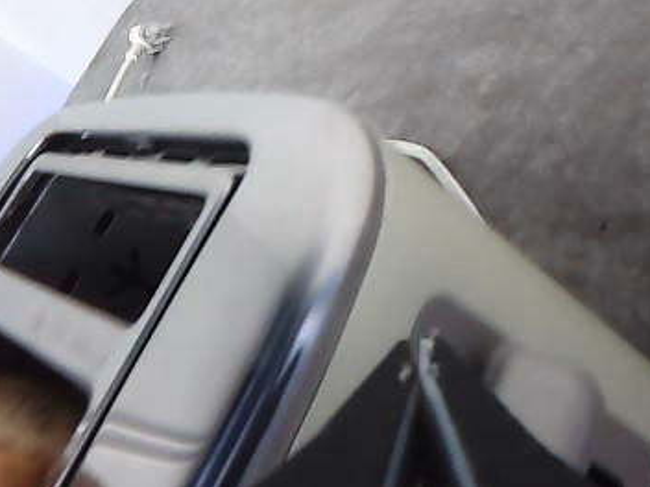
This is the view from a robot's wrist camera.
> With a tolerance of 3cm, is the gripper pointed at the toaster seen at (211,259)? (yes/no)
No.
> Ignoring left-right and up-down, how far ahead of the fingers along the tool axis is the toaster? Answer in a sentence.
It's 6.9cm.
